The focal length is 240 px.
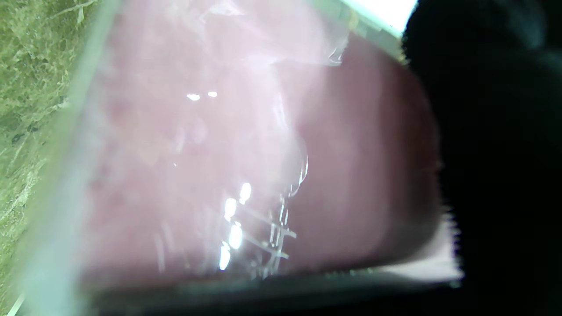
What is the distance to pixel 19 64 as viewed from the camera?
0.622ft

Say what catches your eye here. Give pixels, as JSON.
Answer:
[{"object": "blurred pink bottle wall", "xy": [229, 153]}]

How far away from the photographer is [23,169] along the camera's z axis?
0.805ft

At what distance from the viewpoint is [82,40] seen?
0.243 m

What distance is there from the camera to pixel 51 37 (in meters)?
0.207

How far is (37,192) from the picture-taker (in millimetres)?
281

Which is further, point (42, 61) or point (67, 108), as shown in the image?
point (67, 108)

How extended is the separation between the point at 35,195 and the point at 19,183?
0.140 feet

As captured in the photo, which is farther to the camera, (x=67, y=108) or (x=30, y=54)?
(x=67, y=108)

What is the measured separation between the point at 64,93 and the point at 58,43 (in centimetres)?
5.8

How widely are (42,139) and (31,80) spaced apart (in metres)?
0.076

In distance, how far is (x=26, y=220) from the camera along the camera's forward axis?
0.933 feet

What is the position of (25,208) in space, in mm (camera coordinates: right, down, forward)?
(-288, 60, 274)

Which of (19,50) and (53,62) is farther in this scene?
(53,62)

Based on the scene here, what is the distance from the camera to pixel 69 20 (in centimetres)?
21.4

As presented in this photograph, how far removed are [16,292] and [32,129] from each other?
265mm

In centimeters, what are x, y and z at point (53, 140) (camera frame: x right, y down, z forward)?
(-24.9, -1.9, 27.0)

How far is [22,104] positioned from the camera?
0.685ft
